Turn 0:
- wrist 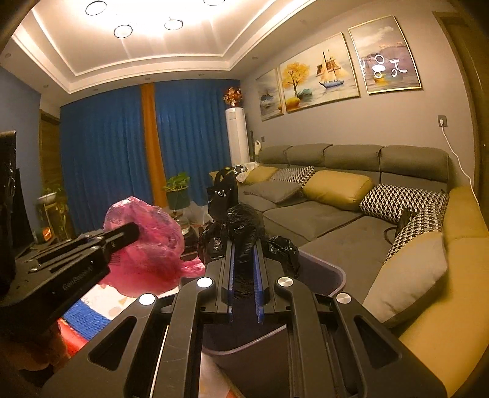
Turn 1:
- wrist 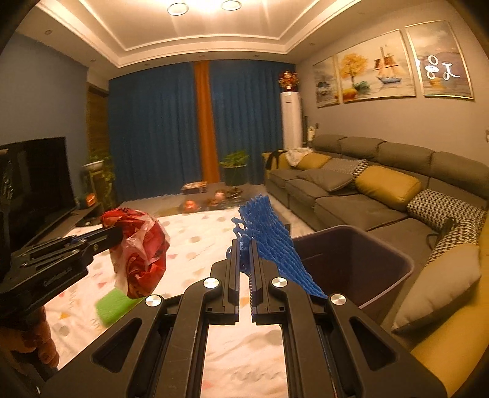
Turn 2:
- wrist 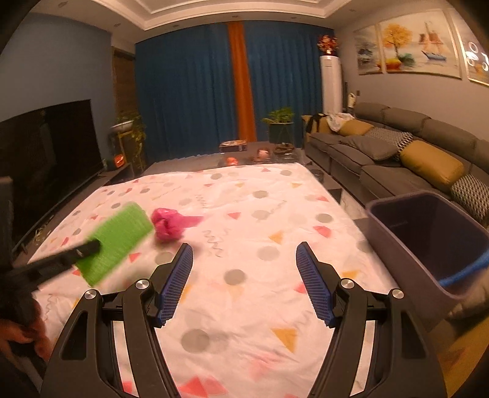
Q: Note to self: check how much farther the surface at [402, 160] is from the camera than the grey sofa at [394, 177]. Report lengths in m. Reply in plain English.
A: By about 0.21 meters.
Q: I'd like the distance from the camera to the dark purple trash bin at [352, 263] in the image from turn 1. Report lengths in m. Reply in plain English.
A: The depth is 0.39 meters.
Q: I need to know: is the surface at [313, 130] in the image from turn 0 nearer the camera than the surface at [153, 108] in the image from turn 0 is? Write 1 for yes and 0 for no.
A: 1
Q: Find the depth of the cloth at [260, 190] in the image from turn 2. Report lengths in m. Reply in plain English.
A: About 0.44 meters.
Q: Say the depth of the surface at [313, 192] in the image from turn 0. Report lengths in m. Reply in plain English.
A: The camera is 1.63 meters from the surface at [313, 192] in the image from turn 0.
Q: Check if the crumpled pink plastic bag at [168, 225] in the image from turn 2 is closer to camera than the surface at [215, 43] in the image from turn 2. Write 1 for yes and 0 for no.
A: 1
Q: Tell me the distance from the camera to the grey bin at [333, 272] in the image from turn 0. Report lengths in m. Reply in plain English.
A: It's roughly 0.24 meters from the lens.
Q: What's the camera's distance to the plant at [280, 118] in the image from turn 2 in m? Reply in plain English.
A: Depth: 1.29 meters.
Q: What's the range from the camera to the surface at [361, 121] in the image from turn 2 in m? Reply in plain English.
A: Around 1.94 meters.
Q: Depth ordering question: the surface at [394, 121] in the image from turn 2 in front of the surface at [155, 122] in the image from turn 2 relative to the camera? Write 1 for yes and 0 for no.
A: 1
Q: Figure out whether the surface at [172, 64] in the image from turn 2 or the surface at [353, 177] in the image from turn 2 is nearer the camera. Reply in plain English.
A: It's the surface at [353, 177] in the image from turn 2.
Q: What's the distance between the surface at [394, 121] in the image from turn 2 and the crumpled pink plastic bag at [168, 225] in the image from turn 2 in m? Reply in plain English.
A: It's about 2.33 meters.
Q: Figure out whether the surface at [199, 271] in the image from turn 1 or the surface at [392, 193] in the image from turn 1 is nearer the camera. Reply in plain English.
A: The surface at [199, 271] in the image from turn 1, by the look of it.
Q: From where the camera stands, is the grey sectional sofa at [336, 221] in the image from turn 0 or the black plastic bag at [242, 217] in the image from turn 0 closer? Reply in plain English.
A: The black plastic bag.
